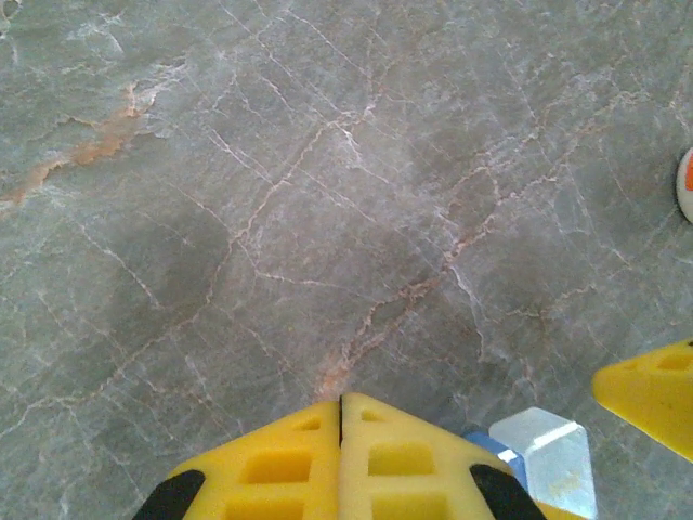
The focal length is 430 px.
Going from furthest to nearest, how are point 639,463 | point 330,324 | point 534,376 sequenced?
point 639,463
point 534,376
point 330,324

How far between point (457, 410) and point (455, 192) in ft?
0.268

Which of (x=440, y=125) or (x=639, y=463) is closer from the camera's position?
(x=440, y=125)

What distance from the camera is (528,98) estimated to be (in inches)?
6.70

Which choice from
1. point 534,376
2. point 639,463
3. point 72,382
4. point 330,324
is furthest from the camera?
point 639,463

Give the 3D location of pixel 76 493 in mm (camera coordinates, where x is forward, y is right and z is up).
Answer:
(116, -73, -64)

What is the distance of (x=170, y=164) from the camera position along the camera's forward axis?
0.404 feet

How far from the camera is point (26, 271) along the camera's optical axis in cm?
11.1

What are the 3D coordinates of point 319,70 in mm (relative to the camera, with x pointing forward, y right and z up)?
(139, -7, 62)

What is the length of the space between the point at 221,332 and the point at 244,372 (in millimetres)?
15

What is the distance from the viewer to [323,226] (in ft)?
0.459

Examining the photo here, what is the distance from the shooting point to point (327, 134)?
140 mm

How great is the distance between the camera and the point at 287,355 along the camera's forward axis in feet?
0.448

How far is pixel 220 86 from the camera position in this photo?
0.419 ft

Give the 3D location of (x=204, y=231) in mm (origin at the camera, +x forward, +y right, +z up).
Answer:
(127, -41, 9)

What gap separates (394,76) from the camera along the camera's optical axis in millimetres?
149

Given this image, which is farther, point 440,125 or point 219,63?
point 440,125

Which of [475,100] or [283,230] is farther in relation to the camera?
[475,100]

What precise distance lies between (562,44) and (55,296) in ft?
0.676

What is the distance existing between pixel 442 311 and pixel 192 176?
0.320 ft

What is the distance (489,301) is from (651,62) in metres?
0.141

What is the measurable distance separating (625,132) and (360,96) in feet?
0.427

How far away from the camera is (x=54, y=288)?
0.113 metres
